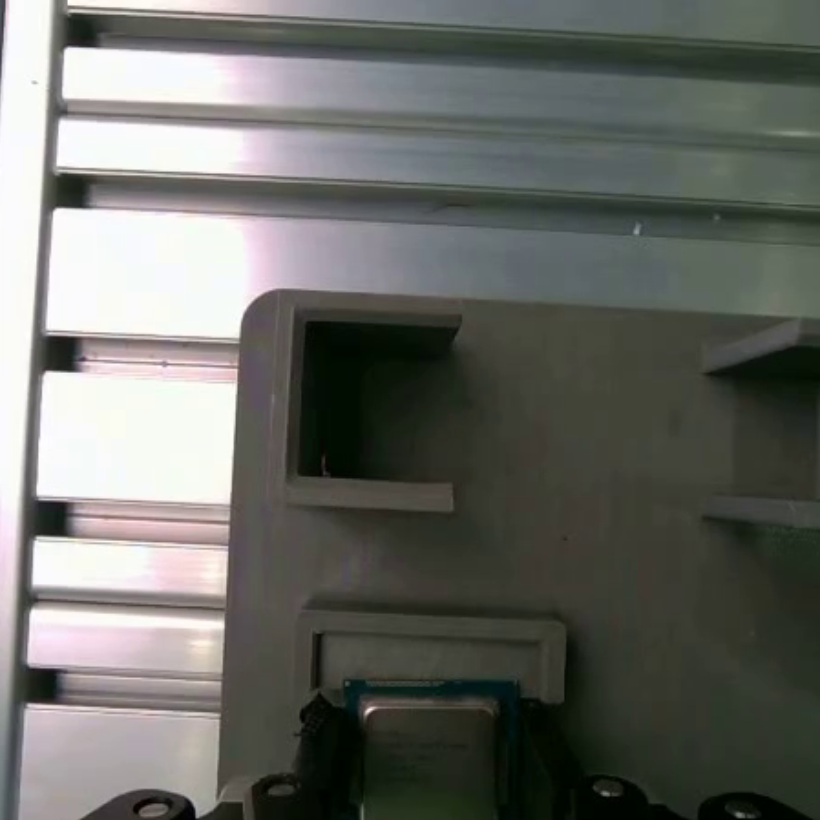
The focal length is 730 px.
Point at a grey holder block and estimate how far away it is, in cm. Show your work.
Position in the image: (342, 643)
Opposite edges: (296, 651), (564, 659)
Size in pixels = √((564 − 296)² + (659 − 651)²) = 268 px
Real size ≈ 5.8 cm
Depth = focal length × real size ÷ size in pixels = 730 × 5.8 ÷ 268 = 15.8 cm
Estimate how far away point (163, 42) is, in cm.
17.9
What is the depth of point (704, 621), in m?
0.166
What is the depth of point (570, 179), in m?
0.176
